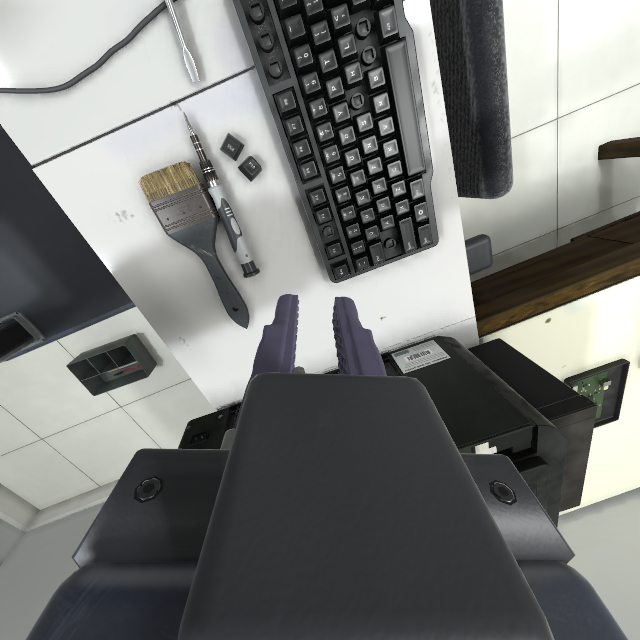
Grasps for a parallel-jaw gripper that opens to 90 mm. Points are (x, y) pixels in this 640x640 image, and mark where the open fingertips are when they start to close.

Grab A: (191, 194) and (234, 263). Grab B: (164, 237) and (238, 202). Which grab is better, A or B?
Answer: B

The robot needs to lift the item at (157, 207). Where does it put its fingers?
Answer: [[171, 247], [244, 213]]

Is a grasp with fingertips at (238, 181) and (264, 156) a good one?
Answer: Yes

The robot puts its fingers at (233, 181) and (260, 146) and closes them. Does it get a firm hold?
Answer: Yes

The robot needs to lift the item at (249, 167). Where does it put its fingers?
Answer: [[237, 183], [265, 152]]

